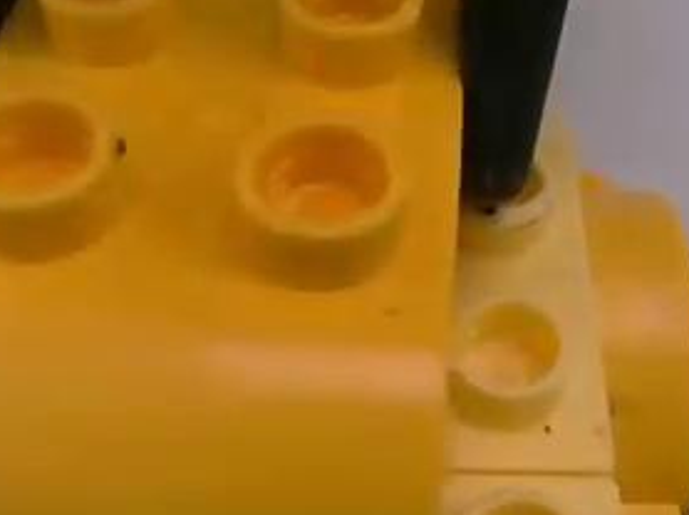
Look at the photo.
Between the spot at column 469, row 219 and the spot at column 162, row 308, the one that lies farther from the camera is the spot at column 469, row 219.
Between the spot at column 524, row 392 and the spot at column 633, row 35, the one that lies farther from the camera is the spot at column 633, row 35.
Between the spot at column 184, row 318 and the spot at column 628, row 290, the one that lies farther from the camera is the spot at column 628, row 290.
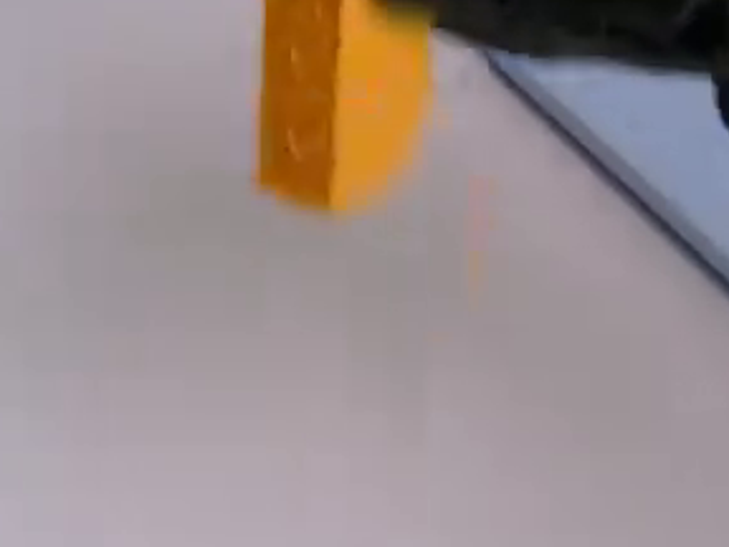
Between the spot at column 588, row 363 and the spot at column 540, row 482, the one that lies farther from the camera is the spot at column 588, row 363.
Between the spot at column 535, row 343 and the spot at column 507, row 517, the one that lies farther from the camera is the spot at column 535, row 343.
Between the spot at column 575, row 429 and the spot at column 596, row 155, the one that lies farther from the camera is the spot at column 596, row 155.
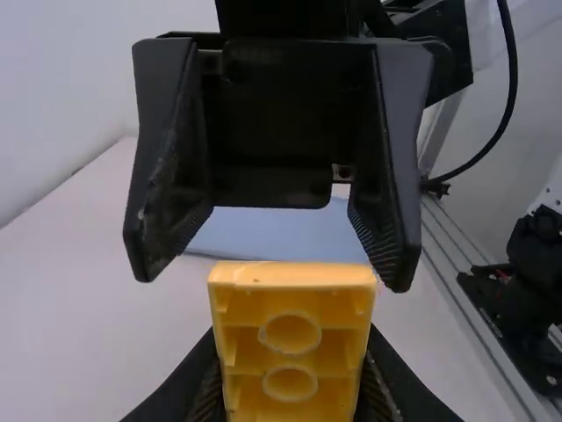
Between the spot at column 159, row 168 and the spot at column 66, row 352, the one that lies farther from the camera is the spot at column 66, row 352.
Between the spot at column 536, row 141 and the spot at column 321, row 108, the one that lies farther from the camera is the spot at column 536, row 141.
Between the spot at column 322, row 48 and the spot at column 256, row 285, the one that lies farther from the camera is the spot at column 322, row 48.
